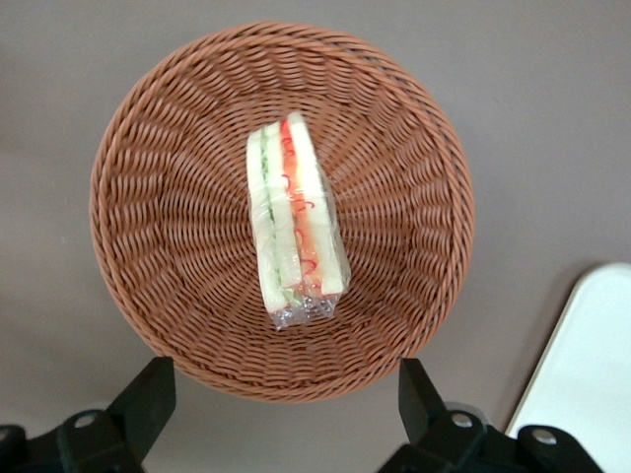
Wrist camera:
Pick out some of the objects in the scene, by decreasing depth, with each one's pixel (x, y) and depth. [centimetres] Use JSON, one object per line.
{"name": "white board", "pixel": [580, 386], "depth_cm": 37.0}
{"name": "brown wicker basket", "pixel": [172, 237], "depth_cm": 33.7}
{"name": "wrapped sandwich", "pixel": [303, 265], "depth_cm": 22.5}

